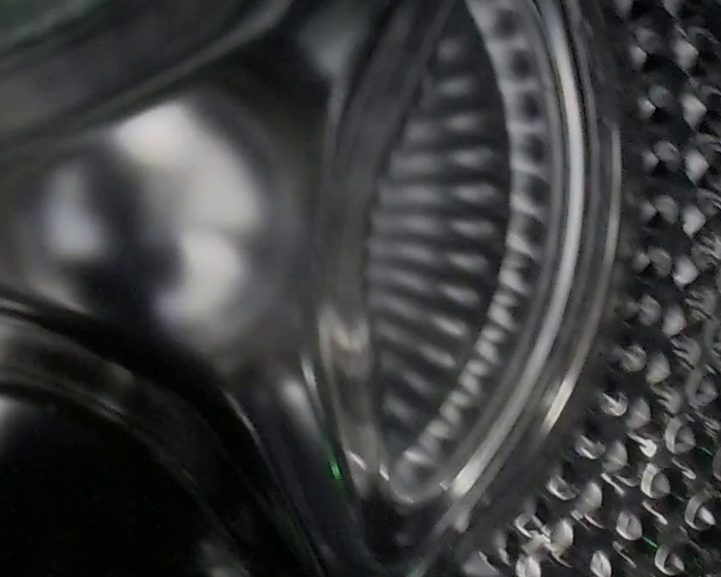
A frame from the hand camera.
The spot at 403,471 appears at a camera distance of 24.5 cm.
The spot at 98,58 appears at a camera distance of 10.7 cm.
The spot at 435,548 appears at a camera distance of 25.8 cm.
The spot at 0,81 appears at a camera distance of 9.8 cm.
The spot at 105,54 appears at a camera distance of 10.7 cm.
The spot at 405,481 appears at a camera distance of 24.6 cm.
